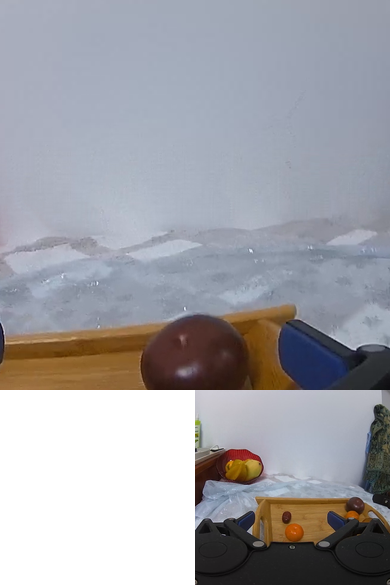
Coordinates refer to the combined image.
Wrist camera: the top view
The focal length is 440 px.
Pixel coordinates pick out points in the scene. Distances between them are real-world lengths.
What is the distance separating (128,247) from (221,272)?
0.18 meters

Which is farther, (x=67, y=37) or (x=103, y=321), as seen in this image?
(x=67, y=37)

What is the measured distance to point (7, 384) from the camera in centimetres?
27.0

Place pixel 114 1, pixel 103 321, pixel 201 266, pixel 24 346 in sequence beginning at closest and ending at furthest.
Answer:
pixel 24 346 → pixel 103 321 → pixel 201 266 → pixel 114 1

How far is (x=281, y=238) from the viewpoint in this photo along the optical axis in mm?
521

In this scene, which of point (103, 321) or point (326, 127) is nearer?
point (103, 321)

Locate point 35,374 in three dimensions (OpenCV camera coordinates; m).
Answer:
(-0.110, 0.127, 0.280)

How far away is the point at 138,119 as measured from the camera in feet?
1.94

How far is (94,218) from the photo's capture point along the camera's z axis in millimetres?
631

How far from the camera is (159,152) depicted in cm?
60.6

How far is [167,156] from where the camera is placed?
0.61 metres

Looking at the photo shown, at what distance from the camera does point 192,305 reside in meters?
0.38

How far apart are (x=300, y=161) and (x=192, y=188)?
0.16 metres

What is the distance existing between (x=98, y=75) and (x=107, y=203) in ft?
0.60

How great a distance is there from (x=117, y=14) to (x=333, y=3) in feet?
0.96

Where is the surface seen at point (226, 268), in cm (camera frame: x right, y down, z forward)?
(3.2, 7.4, 44.4)

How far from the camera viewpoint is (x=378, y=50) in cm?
56.9
